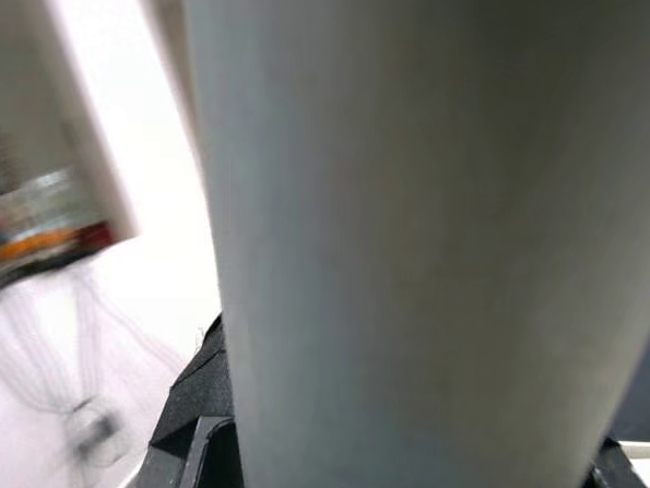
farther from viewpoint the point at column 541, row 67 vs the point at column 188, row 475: the point at column 188, row 475
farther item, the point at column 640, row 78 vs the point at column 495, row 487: the point at column 495, row 487
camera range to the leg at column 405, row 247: 0.043 metres
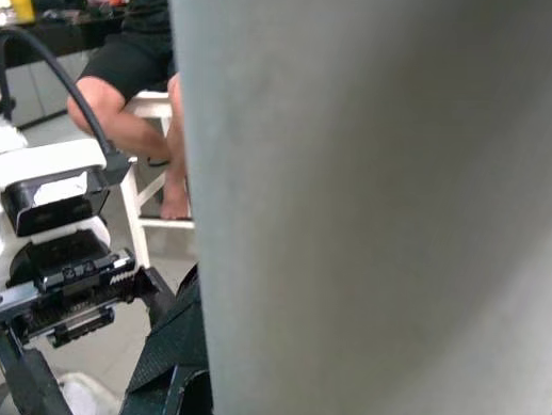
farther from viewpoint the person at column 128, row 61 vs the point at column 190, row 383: the person at column 128, row 61
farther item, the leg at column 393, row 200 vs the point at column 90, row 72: the point at column 90, row 72
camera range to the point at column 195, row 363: 0.065 metres
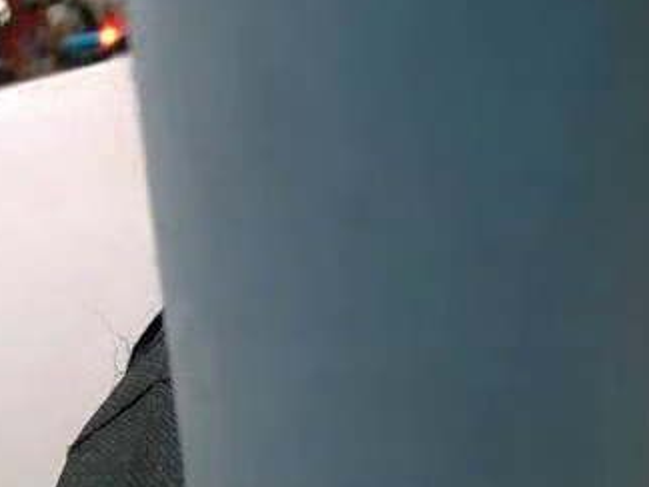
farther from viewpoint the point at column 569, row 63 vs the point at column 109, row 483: the point at column 109, row 483
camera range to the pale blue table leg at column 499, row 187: 0.044 metres
